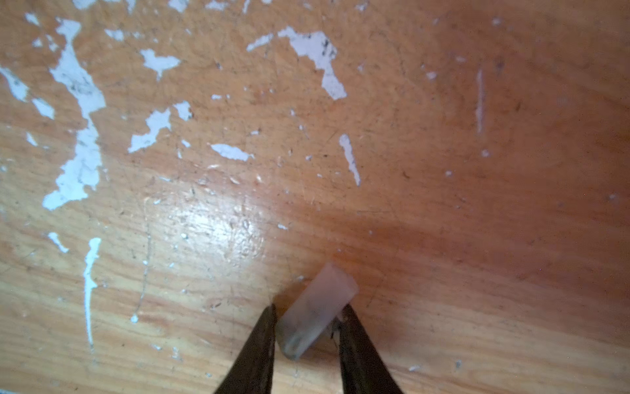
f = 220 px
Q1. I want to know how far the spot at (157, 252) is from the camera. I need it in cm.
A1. 9.5 centimeters

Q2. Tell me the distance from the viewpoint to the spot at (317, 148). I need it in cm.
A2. 8.6 centimeters

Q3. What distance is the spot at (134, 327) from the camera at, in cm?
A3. 10.2 centimeters

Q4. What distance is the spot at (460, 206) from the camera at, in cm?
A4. 8.8 centimeters

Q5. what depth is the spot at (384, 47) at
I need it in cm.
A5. 8.0 centimeters

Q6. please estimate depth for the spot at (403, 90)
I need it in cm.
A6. 8.2 centimeters

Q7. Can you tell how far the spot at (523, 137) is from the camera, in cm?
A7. 8.3 centimeters

